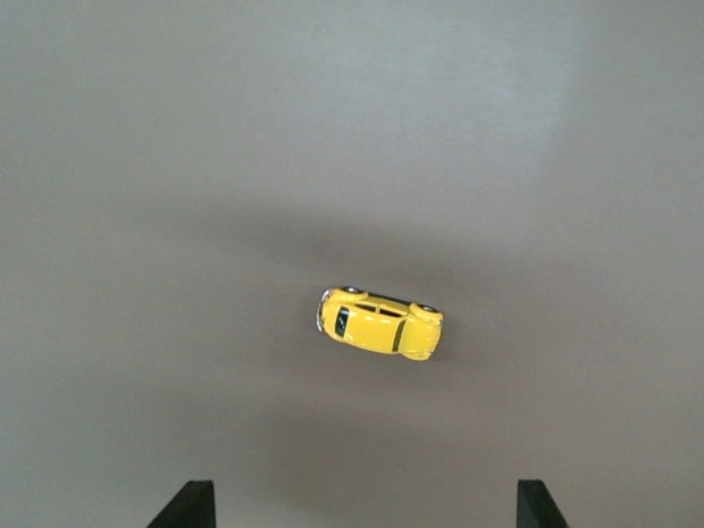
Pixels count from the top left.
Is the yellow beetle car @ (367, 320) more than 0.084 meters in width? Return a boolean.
false

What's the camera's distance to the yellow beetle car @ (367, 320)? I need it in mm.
430

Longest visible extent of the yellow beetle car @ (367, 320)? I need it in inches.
4.3

